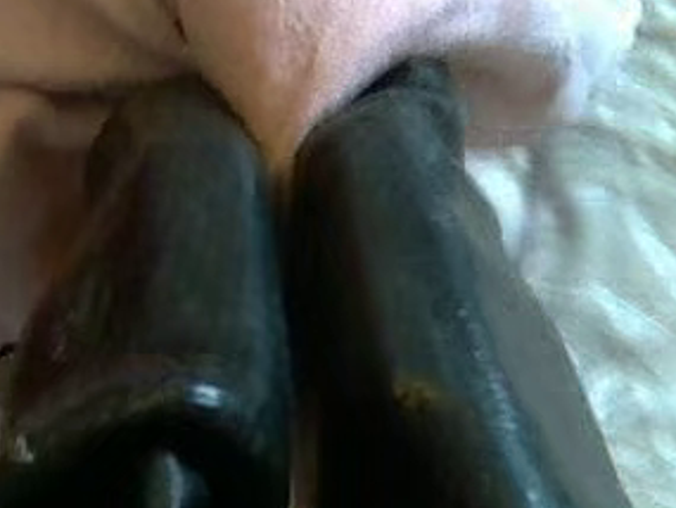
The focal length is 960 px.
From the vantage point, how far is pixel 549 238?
0.392 metres

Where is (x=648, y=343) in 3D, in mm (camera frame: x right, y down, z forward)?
(116, 34, 373)

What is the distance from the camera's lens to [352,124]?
7.0cm

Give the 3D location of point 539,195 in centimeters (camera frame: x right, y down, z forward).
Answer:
(8.2, -2.4, 40.1)

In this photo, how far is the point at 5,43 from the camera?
0.092 metres

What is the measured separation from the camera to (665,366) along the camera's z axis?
369mm

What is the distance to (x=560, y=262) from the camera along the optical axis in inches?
15.23

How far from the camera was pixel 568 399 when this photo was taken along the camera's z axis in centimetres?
7.3

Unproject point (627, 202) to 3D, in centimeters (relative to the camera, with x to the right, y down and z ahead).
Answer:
(11.8, -2.1, 40.4)

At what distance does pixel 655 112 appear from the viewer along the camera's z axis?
0.429 meters

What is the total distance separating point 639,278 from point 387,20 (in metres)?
0.332

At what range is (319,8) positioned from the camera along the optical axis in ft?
0.246

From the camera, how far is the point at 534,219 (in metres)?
0.395
